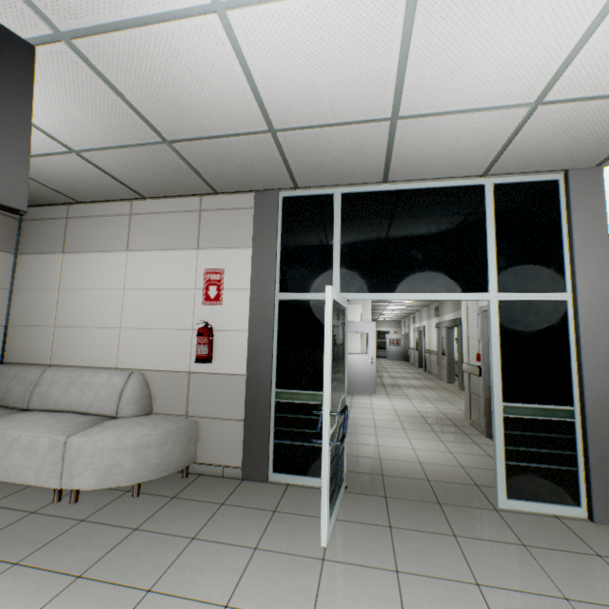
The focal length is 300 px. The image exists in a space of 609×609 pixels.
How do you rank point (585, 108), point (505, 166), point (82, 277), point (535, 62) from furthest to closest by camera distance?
point (82, 277) → point (505, 166) → point (585, 108) → point (535, 62)

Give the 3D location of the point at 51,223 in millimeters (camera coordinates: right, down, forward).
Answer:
(-3520, -1133, 4242)

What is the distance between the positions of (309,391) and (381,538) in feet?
4.62

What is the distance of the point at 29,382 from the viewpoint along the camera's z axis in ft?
12.2

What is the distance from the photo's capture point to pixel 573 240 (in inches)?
117

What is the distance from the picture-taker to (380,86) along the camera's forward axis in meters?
2.10

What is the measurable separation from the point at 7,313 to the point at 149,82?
3.98 meters

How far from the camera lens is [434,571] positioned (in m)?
2.06

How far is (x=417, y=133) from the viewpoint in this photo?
2574mm

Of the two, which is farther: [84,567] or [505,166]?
[505,166]

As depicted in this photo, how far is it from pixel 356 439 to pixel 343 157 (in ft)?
13.1

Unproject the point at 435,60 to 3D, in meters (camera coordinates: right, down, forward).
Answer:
(0.82, -1.52, 1.90)

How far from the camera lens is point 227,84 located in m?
2.12

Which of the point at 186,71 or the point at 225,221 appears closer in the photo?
the point at 186,71

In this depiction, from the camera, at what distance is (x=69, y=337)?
3.98m

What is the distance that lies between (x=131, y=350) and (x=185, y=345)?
28.6 inches

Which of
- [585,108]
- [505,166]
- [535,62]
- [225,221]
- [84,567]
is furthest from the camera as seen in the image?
[225,221]

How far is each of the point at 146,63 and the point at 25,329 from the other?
398cm

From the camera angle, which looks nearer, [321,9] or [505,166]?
[321,9]

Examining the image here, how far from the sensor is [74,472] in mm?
2740

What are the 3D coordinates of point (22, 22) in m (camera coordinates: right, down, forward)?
(-1.61, -1.61, 1.73)

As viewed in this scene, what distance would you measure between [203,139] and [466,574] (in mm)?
3926

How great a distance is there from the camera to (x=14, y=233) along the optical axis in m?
4.25
